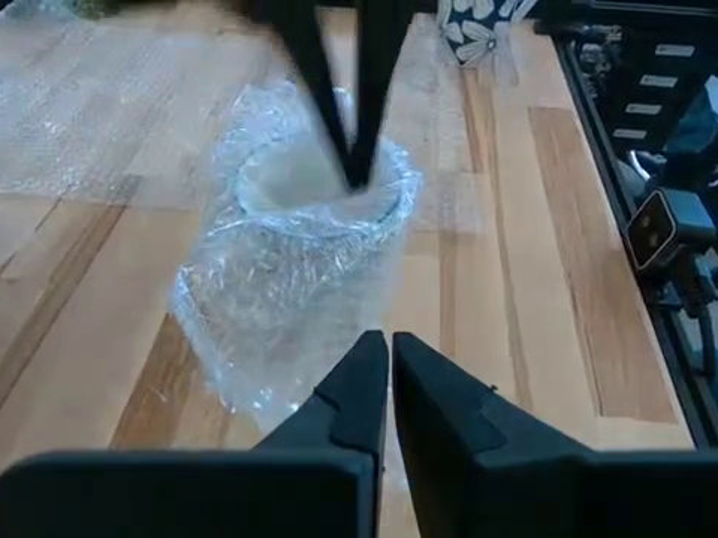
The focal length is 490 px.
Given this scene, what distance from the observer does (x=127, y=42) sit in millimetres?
563

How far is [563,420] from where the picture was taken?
0.279m

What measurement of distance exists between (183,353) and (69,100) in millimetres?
339

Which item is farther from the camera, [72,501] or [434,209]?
[434,209]

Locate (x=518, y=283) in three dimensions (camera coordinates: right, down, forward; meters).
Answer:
(0.112, 0.010, 0.345)

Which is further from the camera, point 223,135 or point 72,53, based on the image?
point 72,53

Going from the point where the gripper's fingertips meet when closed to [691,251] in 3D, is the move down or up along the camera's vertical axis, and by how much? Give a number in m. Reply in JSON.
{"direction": "up", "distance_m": 0.031}

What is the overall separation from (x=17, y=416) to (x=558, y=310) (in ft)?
1.113

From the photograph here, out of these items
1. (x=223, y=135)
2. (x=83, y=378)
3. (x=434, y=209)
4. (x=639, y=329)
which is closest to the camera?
(x=83, y=378)

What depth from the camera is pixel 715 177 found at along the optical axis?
4.326 feet

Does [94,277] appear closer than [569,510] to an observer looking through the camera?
No

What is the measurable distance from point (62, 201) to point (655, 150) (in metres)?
0.786

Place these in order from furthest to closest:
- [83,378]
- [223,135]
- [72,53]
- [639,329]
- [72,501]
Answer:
[72,53], [223,135], [639,329], [83,378], [72,501]

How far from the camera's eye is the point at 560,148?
0.453 meters

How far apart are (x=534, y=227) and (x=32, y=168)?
42.3cm

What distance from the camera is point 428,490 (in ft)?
0.251

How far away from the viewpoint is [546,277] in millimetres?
349

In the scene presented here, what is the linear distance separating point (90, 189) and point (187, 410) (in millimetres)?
225

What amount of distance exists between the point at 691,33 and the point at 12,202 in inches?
30.73

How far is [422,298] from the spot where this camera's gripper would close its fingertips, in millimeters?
226

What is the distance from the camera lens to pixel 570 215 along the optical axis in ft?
1.289

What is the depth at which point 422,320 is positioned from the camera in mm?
320

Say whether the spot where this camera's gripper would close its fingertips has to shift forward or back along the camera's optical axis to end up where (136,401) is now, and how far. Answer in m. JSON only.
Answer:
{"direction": "forward", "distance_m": 0.166}

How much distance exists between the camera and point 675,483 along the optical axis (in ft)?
0.114

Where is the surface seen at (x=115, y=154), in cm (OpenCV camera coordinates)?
(-21.6, -10.1, 42.3)

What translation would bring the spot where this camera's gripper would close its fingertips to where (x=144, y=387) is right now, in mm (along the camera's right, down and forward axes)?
(-134, 50, 171)

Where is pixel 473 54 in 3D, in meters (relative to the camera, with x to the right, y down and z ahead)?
(0.125, -0.236, 0.535)
